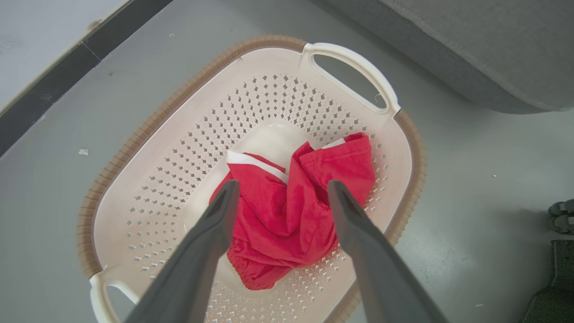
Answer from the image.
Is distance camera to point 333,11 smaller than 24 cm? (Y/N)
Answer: N
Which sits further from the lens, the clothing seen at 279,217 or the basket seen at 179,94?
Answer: the clothing
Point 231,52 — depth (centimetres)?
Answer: roughly 21.3 cm
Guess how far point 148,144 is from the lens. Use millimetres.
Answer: roughly 204 mm
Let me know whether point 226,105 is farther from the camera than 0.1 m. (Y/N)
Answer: Y
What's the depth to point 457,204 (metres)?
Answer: roughly 0.360 m
